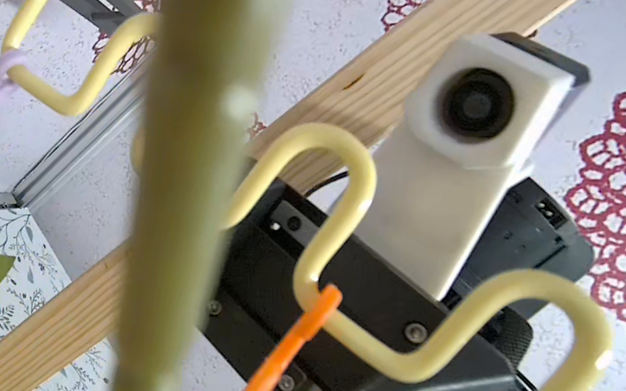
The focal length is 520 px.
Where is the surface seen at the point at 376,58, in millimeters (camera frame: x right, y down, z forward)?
(31, -75, 343)

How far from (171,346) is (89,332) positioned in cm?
34.5

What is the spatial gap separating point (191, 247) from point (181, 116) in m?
0.012

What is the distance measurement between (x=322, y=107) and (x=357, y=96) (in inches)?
0.80

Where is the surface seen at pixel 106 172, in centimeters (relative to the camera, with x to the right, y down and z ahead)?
(-32.8, -3.9, 79.8)

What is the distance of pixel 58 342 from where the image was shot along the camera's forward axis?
0.354 metres

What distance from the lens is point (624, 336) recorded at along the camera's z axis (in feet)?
2.554

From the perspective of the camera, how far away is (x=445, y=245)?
224mm

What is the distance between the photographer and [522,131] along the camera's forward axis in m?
0.201

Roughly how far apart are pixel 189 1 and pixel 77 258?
2.774 feet

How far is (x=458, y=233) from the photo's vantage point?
223 millimetres

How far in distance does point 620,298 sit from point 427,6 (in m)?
0.560

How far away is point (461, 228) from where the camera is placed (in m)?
0.223

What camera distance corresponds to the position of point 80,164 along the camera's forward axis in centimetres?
79.0

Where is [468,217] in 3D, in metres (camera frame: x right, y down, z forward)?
(0.051, 0.008, 0.222)

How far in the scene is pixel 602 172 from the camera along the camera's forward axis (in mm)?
776

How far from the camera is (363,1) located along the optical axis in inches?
30.97
